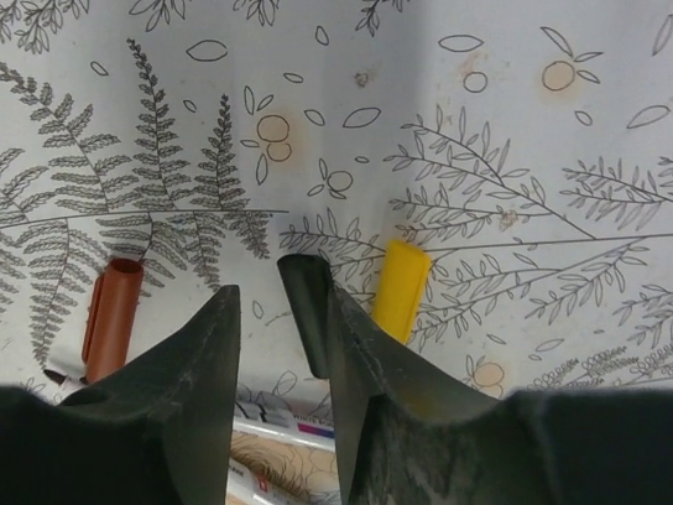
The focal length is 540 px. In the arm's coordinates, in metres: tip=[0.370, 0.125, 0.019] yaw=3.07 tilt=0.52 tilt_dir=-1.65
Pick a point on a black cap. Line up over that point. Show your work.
Black cap: at (303, 302)
Where the gripper would land: (282, 279)
Gap right in the image ≈ 0.006 m
Gap up in the image ≈ -0.007 m
Image right, in the arm's axes = (cos(yaw), sin(yaw)) = (cos(3.07), sin(3.07)) = (-0.997, 0.072)
Image up, in the arm's axes = (-sin(yaw), cos(yaw)) = (-0.072, -0.997)
Move = gap right × image right + gap up × image up = 0.006 × (-0.997, 0.072) + (-0.007) × (-0.072, -0.997) = (-0.005, 0.007) m
Target = tip + move = (0.370, 0.125) + (-0.005, 0.007) = (0.365, 0.132) m
Length of the move = √((-0.005)² + 0.007²) = 0.009 m
Lined up to begin with (within 0.02 m)? 0.009 < 0.02, so yes
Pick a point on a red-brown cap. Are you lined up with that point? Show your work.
Red-brown cap: at (111, 315)
Where the gripper would land: (282, 279)
Gap right in the image ≈ -0.050 m
Gap up in the image ≈ -0.010 m
Image right, in the arm's axes = (cos(yaw), sin(yaw)) = (cos(3.07), sin(3.07)) = (-0.997, 0.072)
Image up, in the arm's axes = (-sin(yaw), cos(yaw)) = (-0.072, -0.997)
Move = gap right × image right + gap up × image up = -0.050 × (-0.997, 0.072) + (-0.010) × (-0.072, -0.997) = (0.051, 0.006) m
Target = tip + move = (0.370, 0.125) + (0.051, 0.006) = (0.421, 0.131) m
Length of the move = √(0.051² + 0.006²) = 0.051 m
Lined up (within 0.02 m)? 0.051 ≥ 0.02, so no
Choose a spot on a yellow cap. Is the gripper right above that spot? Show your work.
Yellow cap: at (401, 287)
Where the gripper would land: (282, 279)
Gap right in the image ≈ 0.035 m
Gap up in the image ≈ -0.001 m
Image right, in the arm's axes = (cos(yaw), sin(yaw)) = (cos(3.07), sin(3.07)) = (-0.997, 0.072)
Image up, in the arm's axes = (-sin(yaw), cos(yaw)) = (-0.072, -0.997)
Move = gap right × image right + gap up × image up = 0.035 × (-0.997, 0.072) + (-0.001) × (-0.072, -0.997) = (-0.035, 0.004) m
Target = tip + move = (0.370, 0.125) + (-0.035, 0.004) = (0.335, 0.129) m
Length of the move = √((-0.035)² + 0.004²) = 0.035 m
Lined up (within 0.02 m)? 0.035 ≥ 0.02, so no
